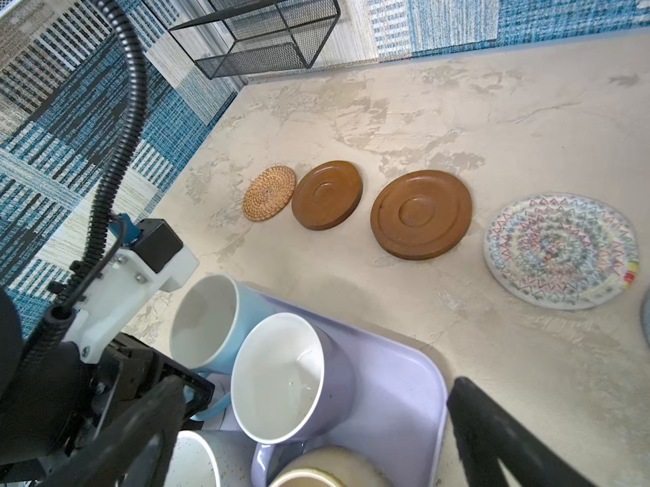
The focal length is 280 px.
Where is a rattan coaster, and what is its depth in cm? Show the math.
Position in the image: (270, 190)
Edge pixels: (245, 216), (292, 170)
Apparent size = sqrt((292 - 245)^2 + (216 - 170)^2) = 66 px
True size ≈ 10.7 cm
Depth = focal length * true size / apparent size = 280 * 10.7 / 66 = 45.4 cm
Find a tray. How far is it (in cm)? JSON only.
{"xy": [392, 428], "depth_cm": 23.6}
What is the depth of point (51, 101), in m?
0.533
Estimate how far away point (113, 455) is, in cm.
6.4
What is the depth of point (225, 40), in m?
0.686
